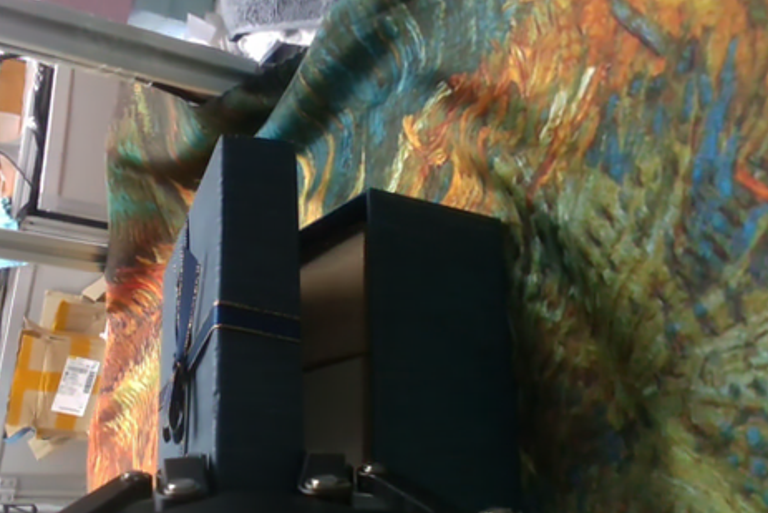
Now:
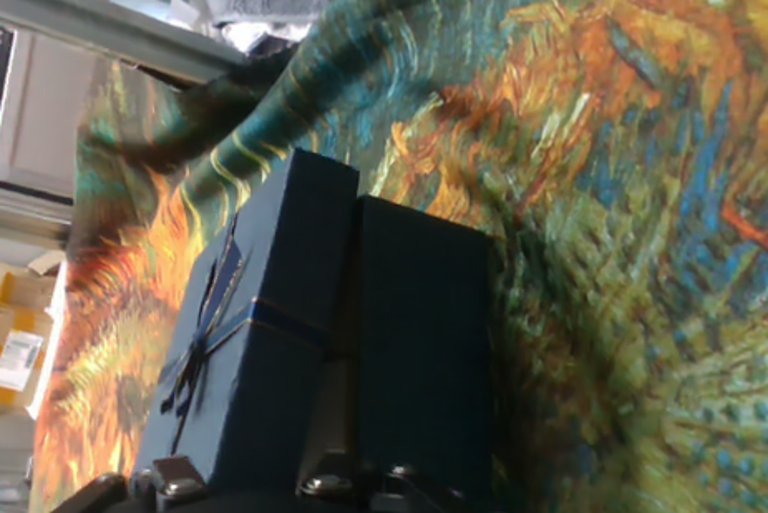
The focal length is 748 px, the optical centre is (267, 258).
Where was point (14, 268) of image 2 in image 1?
[68, 296]
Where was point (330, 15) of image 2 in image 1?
[335, 15]
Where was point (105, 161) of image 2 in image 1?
[135, 182]
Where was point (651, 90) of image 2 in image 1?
[655, 57]
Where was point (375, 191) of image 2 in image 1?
[392, 187]
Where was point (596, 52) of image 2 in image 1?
[598, 24]
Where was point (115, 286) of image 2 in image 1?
[154, 304]
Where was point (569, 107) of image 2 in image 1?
[575, 83]
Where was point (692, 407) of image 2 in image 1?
[717, 384]
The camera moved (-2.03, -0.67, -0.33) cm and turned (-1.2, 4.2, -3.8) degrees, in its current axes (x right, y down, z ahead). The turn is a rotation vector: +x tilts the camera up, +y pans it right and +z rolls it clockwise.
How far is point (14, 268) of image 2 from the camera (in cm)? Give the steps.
In image 1: (68, 296)
Lens distortion: small
With the camera's turn undone = (68, 296) rotated by (1.2, -4.2, 3.8) degrees = (7, 266)
Disparity in x = 7 − 14 = -7 px, too small to triangulate
Depth ≈ 191.1 cm
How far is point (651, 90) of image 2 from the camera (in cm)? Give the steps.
In image 1: (655, 57)
Lens distortion: small
With the camera's turn undone = (655, 57) rotated by (1.2, -4.2, 3.8) degrees = (602, 71)
Disparity in x = 602 − 651 = -49 px
Pixels from centre = 602 − 267 = 335 px
Depth = (focal length × move right − pixels from centre × move ahead) ÷ disparity = (748 × (-2.03) − 335 × (-0.33)) ÷ (-49) = (-1518.44 − (-110.55)) ÷ (-49) = -1407.89 ÷ (-49) = 28.7 cm
